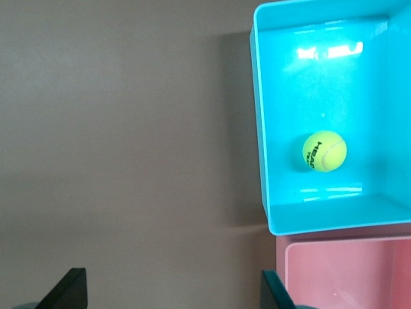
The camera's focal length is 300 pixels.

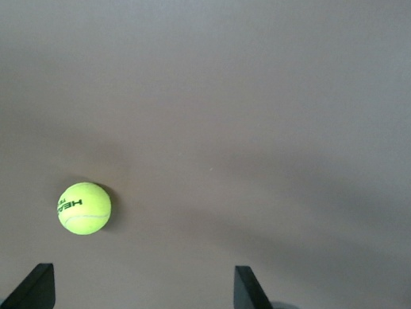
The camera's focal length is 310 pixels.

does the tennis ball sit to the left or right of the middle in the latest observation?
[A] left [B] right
A
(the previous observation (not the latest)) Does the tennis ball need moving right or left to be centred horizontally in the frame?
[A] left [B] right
A
